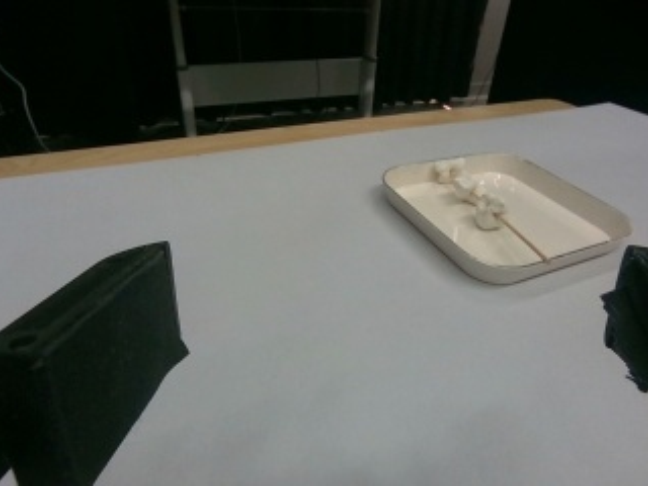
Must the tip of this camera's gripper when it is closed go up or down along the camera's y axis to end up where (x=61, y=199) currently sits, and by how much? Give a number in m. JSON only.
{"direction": "up", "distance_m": 0.040}

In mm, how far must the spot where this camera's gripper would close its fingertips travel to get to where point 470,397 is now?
124

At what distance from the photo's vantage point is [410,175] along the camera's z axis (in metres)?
0.37

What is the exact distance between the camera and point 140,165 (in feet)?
1.31

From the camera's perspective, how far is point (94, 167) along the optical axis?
39.0cm

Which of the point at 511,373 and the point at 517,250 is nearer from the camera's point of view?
the point at 511,373

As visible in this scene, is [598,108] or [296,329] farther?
[598,108]

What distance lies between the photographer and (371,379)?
0.695 feet

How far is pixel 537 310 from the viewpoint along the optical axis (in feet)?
0.83

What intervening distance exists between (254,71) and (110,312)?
5.982ft

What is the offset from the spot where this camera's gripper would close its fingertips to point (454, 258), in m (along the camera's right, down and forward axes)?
(0.069, 0.002, 0.170)

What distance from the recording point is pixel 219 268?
0.28 meters

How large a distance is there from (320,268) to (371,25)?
171.1 centimetres

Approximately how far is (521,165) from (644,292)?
351 millimetres

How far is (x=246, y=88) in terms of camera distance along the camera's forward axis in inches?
69.55

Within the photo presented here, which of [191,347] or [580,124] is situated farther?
[580,124]

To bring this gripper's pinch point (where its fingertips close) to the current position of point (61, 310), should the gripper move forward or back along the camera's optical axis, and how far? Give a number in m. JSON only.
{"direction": "back", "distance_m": 0.047}

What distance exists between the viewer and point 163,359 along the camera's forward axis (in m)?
0.09

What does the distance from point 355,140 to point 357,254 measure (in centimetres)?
20.2

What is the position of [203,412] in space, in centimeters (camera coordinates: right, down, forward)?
(-5.3, 7.4, 19.6)

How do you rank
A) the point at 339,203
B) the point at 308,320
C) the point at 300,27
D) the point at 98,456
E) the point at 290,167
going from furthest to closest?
the point at 300,27, the point at 290,167, the point at 339,203, the point at 308,320, the point at 98,456

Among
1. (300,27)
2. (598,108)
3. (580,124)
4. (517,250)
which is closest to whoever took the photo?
(517,250)

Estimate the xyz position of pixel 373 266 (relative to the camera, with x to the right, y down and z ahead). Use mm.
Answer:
(33, 15, 286)

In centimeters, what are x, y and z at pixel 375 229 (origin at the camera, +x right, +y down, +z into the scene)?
(3.8, -1.0, 32.2)

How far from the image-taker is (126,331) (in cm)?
7.5

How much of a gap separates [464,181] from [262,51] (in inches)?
65.36

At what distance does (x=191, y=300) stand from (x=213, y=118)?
6.446 feet
